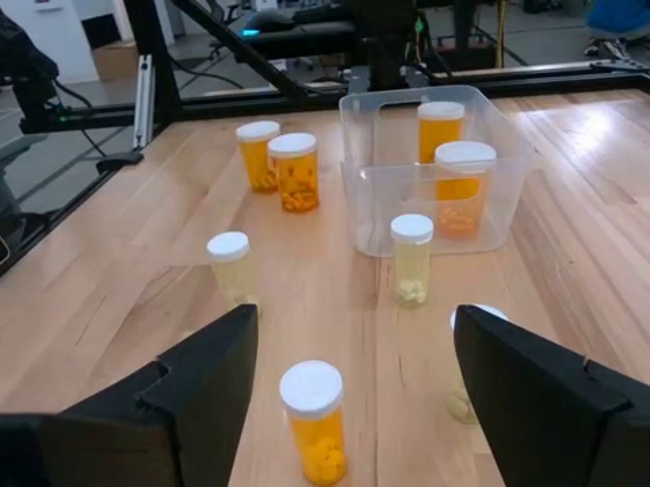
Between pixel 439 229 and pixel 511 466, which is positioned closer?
pixel 511 466

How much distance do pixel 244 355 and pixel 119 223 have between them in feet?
1.23

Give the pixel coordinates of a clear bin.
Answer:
[434, 215]

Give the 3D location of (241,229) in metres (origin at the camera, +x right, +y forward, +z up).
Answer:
(-0.074, 0.392, 0.013)

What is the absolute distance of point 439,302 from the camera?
0.970 feet

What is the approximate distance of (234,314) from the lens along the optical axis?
98mm

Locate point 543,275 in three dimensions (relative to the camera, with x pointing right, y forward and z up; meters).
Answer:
(0.154, 0.311, -0.023)

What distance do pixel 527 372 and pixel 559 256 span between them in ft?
0.94

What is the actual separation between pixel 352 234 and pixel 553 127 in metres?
0.36

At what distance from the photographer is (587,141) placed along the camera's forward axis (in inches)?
19.81

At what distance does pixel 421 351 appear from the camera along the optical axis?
260 millimetres

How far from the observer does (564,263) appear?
32.1 centimetres

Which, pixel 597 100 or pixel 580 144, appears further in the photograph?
pixel 597 100

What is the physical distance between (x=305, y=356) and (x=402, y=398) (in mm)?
62

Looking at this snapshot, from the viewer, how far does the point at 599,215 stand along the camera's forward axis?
0.37 metres

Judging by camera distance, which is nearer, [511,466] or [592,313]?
[511,466]

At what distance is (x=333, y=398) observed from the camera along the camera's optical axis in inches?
6.51

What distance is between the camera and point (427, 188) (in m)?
0.31
